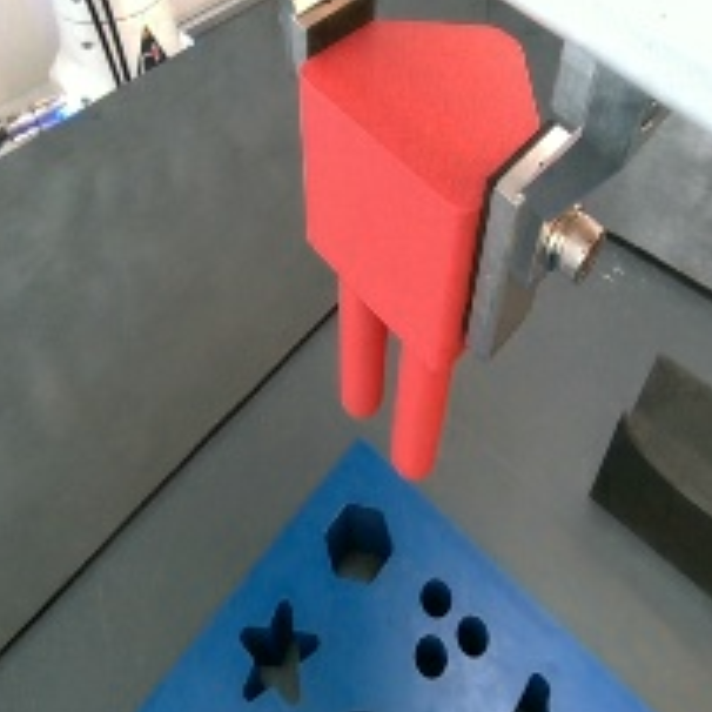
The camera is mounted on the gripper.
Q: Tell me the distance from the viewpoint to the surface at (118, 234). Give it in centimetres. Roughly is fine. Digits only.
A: 42
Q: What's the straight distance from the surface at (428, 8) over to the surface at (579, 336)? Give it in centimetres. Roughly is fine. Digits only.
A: 31
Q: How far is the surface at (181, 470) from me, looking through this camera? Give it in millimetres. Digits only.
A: 444
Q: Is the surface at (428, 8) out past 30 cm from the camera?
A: Yep
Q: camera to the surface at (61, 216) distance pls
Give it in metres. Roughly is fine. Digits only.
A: 0.40
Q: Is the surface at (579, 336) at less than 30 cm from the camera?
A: Nope
